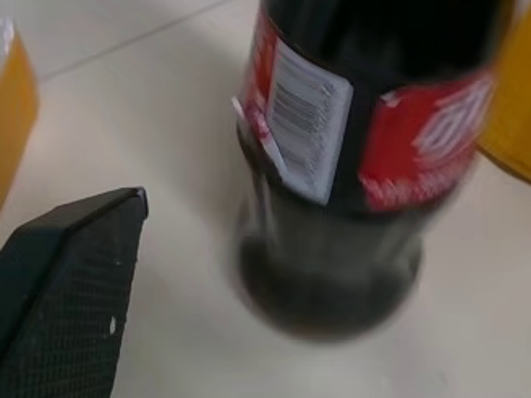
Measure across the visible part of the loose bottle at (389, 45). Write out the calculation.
Real size ~ 5.0 cm
Endpoints: (258, 13), (492, 70)
Apparent size = sqrt((492 - 258)**2 + (70 - 13)**2) = 241 px
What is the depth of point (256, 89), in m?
0.14
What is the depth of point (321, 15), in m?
0.12
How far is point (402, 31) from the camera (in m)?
0.12
